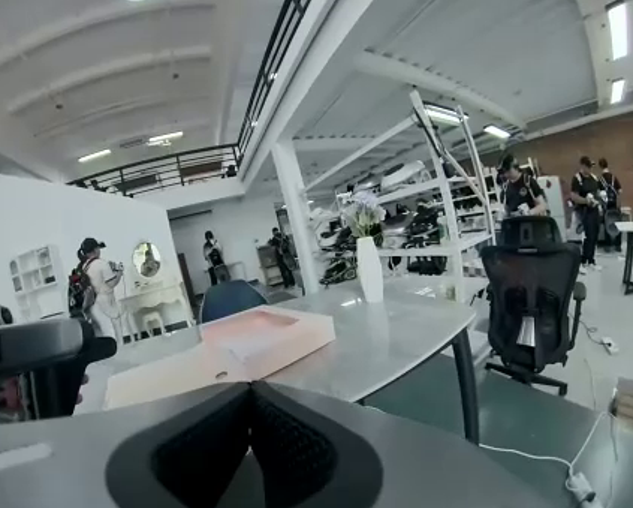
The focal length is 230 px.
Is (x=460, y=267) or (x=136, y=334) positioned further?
(x=136, y=334)

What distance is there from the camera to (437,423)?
3.058 feet

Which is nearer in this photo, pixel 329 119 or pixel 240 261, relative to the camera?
pixel 329 119

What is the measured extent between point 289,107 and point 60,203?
3.831m

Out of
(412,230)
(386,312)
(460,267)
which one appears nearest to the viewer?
(386,312)

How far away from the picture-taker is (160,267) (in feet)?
9.817

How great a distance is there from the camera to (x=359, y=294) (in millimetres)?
882

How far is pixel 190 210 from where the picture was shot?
16.386 ft

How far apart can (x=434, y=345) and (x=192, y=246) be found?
562.7cm

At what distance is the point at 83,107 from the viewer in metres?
3.349

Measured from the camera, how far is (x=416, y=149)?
2.084m

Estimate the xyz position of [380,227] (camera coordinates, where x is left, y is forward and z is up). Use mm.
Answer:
(-627, 2255, 261)

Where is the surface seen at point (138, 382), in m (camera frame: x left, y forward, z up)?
(0.408, 0.376, -0.310)

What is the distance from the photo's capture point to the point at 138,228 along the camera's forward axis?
9.358 feet

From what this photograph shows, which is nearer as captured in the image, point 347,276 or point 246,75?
point 347,276

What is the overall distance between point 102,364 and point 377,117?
4341 mm

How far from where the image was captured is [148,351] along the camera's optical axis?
0.576 m

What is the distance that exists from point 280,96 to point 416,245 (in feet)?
7.185

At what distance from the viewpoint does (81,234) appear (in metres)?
2.354

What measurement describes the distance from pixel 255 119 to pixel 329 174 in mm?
2733

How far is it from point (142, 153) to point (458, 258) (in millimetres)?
8645

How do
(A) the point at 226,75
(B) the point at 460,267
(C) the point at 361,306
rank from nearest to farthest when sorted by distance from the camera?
(C) the point at 361,306, (B) the point at 460,267, (A) the point at 226,75

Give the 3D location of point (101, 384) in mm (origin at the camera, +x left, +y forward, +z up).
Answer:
(547, 361, -347)
